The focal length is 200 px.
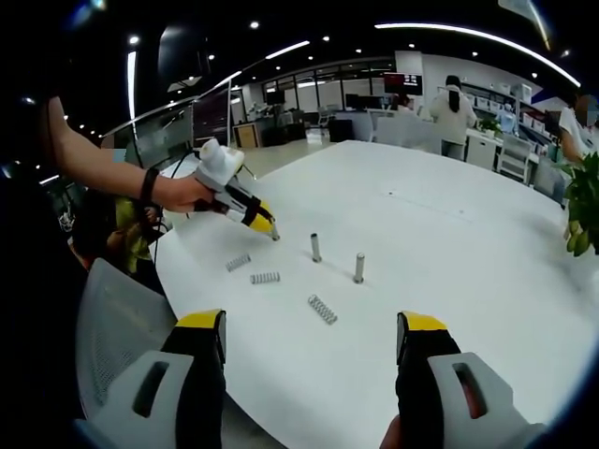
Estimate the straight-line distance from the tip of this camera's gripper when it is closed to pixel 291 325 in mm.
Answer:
152

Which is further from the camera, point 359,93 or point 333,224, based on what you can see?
point 359,93

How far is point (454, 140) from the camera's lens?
1.73 meters

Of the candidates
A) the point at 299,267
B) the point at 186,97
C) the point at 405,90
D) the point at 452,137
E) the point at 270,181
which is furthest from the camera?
the point at 186,97

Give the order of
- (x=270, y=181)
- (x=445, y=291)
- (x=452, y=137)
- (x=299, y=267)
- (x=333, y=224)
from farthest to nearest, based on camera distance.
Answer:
1. (x=452, y=137)
2. (x=270, y=181)
3. (x=333, y=224)
4. (x=299, y=267)
5. (x=445, y=291)

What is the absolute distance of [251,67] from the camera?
450.2 centimetres

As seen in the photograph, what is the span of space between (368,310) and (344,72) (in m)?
6.31

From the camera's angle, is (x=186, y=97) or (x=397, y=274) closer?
(x=397, y=274)

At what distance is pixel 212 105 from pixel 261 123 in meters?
4.67

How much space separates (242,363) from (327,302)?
15.2 cm

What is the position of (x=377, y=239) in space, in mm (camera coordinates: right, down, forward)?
(141, 23, 379)

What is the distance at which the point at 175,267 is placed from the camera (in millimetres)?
377

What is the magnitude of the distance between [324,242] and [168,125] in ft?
20.87

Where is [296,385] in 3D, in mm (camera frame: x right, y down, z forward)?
(-13, 189, 183)

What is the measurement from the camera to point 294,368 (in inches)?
7.99

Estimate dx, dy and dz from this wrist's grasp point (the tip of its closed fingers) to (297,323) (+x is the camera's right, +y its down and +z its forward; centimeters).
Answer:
(-1.8, 7.2, 13.3)

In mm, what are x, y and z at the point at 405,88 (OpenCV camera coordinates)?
(1565, -2232, 2278)

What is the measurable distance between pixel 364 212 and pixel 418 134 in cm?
100.0

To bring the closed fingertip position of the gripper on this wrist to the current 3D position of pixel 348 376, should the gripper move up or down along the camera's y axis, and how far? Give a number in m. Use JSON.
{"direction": "down", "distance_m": 0.115}

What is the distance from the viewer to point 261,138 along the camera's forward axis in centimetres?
464.2

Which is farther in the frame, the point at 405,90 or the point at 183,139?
the point at 183,139

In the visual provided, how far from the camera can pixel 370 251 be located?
35.6 cm

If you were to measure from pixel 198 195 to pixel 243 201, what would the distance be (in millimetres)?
88

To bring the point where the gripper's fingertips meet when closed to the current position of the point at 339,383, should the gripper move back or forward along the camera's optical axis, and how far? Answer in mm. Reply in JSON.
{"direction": "forward", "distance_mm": 55}

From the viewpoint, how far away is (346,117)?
13.574 feet

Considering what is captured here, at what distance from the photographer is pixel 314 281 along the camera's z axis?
318 mm

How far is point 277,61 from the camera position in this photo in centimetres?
445.7
